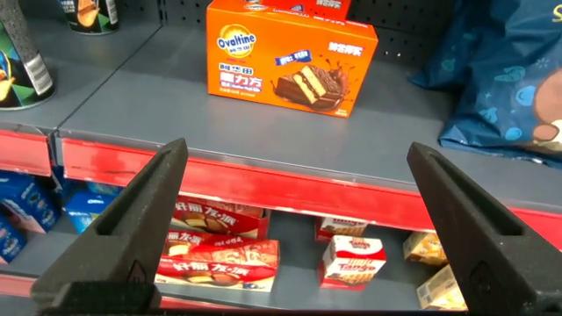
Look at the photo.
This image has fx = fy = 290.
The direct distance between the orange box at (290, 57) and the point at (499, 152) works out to 285 millimeters.
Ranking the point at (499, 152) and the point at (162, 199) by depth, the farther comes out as the point at (499, 152).
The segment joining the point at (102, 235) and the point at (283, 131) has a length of 277 millimeters.
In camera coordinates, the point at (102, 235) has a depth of 75 millimeters.
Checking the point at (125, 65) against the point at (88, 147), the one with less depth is the point at (88, 147).
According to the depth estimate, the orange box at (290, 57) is 338 millimeters from the camera.
